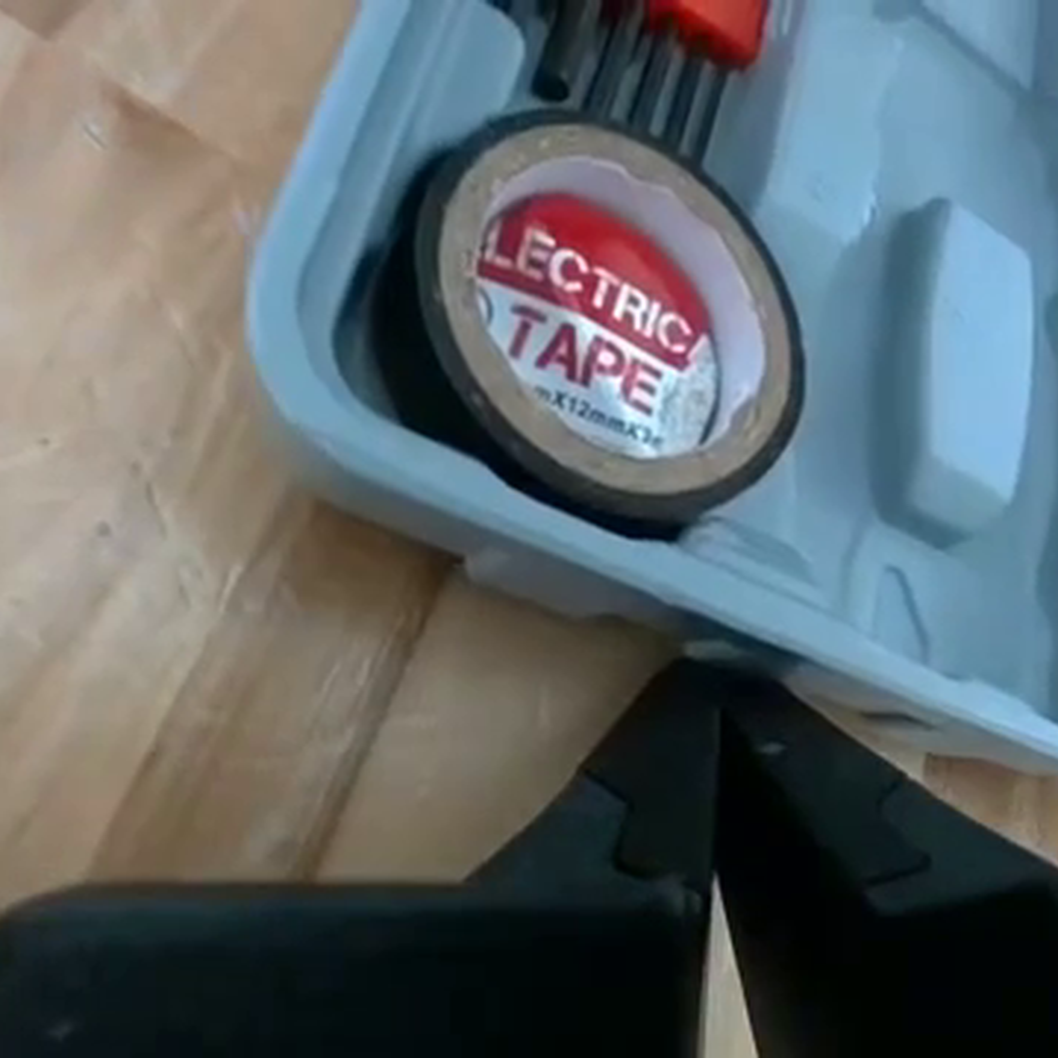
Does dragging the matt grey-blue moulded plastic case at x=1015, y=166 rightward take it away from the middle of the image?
yes
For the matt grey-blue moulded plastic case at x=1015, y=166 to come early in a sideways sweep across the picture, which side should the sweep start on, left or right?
right
